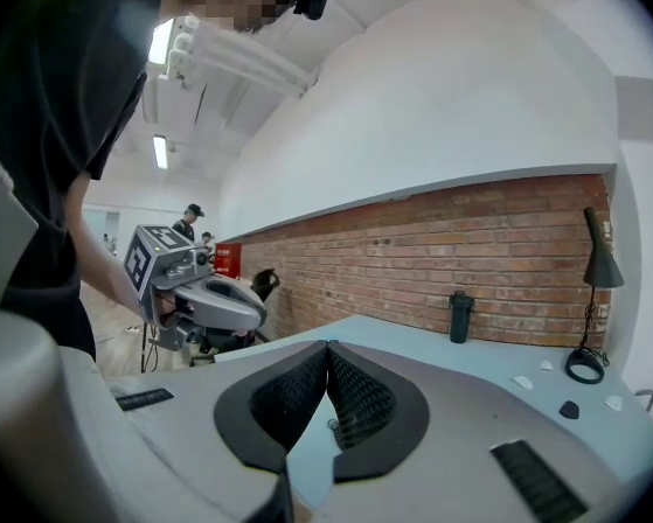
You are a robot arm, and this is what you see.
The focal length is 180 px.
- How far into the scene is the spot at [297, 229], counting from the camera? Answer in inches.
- Roughly 61.3 inches.
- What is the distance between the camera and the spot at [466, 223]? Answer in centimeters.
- Roughly 63.5 centimeters from the viewpoint.
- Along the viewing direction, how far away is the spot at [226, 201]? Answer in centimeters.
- I'd estimate 319.4 centimeters.
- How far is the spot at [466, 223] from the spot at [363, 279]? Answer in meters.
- The distance is about 0.628 meters.
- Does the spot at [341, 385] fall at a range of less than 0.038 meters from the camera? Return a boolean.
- false
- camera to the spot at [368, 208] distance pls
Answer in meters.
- Somewhere near 1.016 meters.
